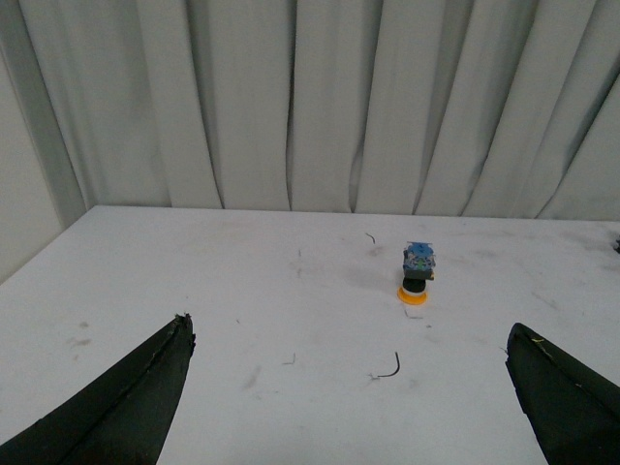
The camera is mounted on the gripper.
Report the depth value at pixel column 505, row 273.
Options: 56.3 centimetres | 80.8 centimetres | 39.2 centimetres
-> 56.3 centimetres
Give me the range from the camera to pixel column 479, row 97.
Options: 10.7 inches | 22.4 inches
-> 22.4 inches
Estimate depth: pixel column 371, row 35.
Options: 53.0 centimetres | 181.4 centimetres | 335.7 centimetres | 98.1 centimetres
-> 53.0 centimetres
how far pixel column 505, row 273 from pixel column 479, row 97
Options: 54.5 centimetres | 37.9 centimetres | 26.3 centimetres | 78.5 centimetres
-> 26.3 centimetres
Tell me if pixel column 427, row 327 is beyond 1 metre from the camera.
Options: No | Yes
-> No
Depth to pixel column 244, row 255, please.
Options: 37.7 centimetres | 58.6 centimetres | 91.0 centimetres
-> 58.6 centimetres
